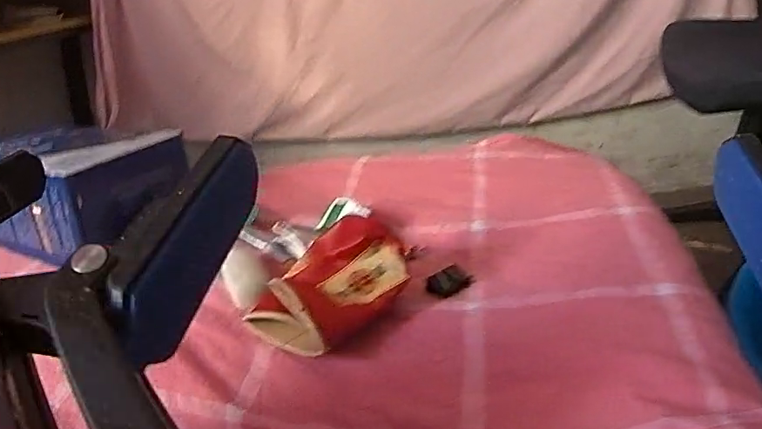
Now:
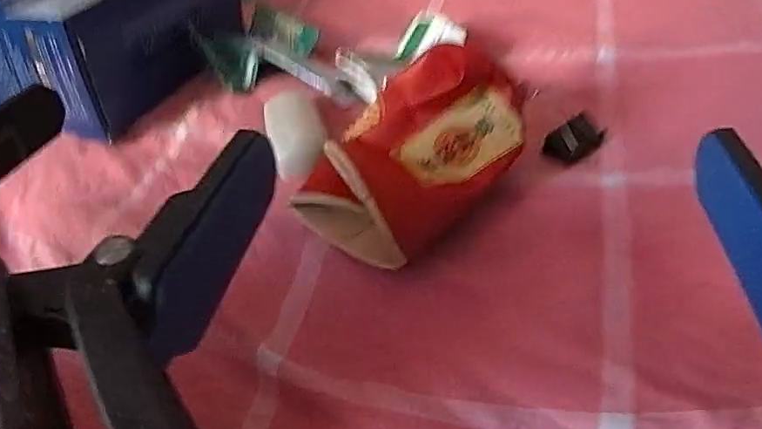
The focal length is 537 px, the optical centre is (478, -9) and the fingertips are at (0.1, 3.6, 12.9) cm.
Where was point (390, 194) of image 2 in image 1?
[316, 309]
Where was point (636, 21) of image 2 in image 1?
[503, 200]
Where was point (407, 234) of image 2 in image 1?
[328, 333]
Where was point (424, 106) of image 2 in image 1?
[339, 255]
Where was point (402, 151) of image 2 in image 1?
[324, 285]
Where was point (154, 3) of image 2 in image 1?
[132, 178]
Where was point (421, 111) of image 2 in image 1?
[337, 258]
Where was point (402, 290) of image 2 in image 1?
[323, 369]
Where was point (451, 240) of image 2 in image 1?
[357, 341]
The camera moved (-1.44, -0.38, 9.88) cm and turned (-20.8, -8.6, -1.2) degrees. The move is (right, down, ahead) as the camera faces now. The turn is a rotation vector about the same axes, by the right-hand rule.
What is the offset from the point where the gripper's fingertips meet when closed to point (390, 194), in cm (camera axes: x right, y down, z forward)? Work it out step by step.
In image 1: (316, 309)
Lens distortion: too large to triangulate
Estimated depth ~ 16.3 cm
Right of the camera ~ -2.9 cm
Down from the camera ~ 6.6 cm
From the fingertips = (right, down, depth) - fingertips = (-2.9, 6.6, 16.3) - (0.1, 3.6, 12.9) = (-3.0, 3.0, 3.4) cm
Between the fingers? no
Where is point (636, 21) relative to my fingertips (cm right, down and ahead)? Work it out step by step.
In image 1: (503, 200)
Lens distortion: too large to triangulate
Estimated depth ~ 29.4 cm
Right of the camera ~ 8.9 cm
Down from the camera ~ 1.7 cm
From the fingertips = (right, down, depth) - fingertips = (8.9, 1.7, 29.4) - (0.1, 3.6, 12.9) = (8.8, -1.9, 16.5) cm
Between the fingers? no
